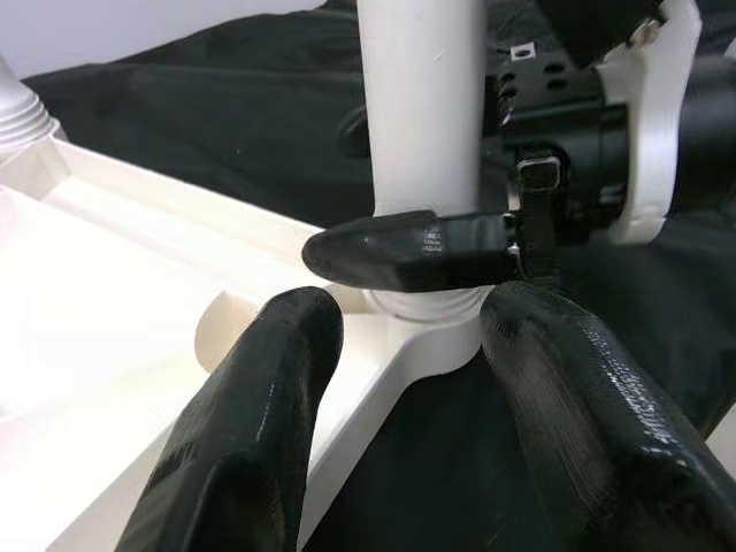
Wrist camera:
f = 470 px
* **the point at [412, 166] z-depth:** 145 millimetres
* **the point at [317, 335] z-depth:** 80 millimetres
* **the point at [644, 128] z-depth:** 119 millimetres
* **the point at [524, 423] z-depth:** 76 millimetres
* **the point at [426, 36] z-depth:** 127 millimetres
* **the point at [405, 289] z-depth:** 151 millimetres
